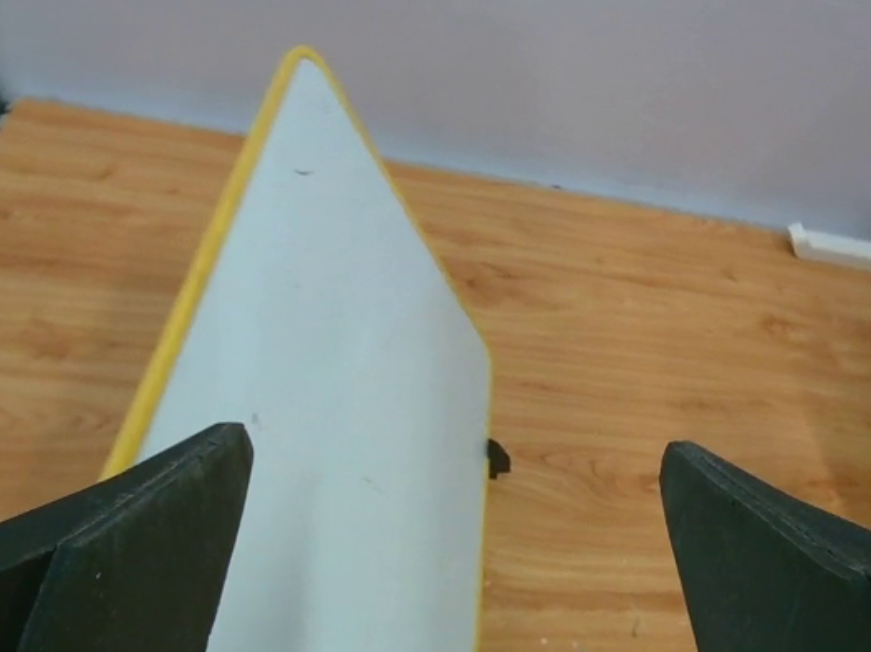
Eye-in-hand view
Compute the distance along the gripper's forward axis from the finger tips to the whiteboard at x=323, y=349. 13.0 centimeters
Looking down from my wrist, is the whiteboard at x=323, y=349 off to my left? Yes or no? Yes
